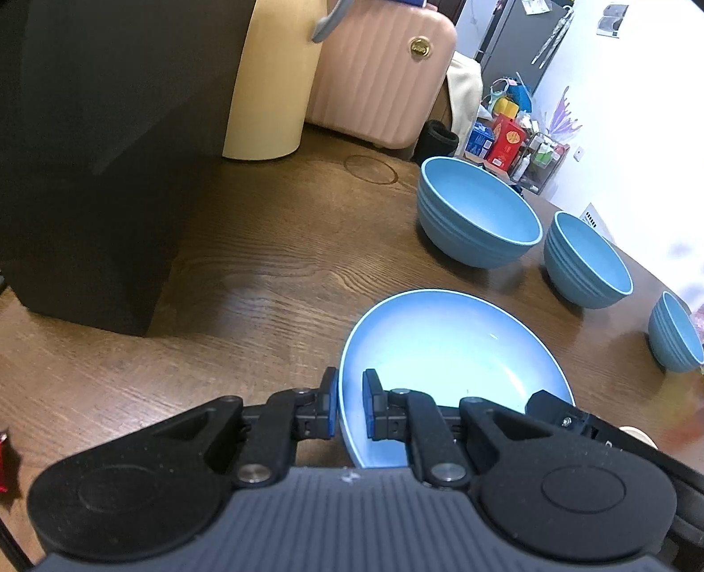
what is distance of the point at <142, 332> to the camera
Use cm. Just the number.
21
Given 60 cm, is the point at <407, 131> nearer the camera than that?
Yes
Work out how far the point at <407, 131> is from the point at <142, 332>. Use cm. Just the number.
45
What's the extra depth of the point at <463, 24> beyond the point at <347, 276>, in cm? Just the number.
296
